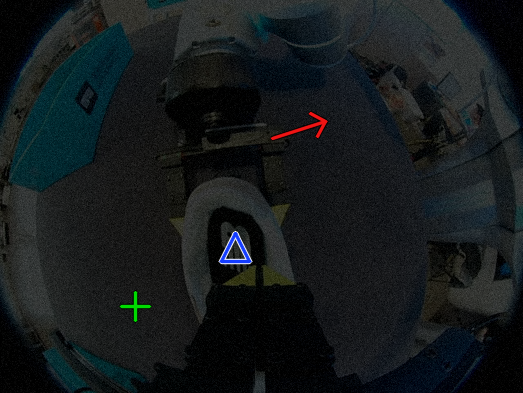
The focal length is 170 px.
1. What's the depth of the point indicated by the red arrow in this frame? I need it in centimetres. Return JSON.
{"estimate_cm": 25.4}
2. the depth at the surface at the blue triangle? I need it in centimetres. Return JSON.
{"estimate_cm": 16.7}
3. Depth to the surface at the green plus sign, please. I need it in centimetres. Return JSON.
{"estimate_cm": 16.7}
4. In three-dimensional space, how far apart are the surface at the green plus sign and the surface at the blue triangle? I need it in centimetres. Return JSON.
{"estimate_cm": 19.3}
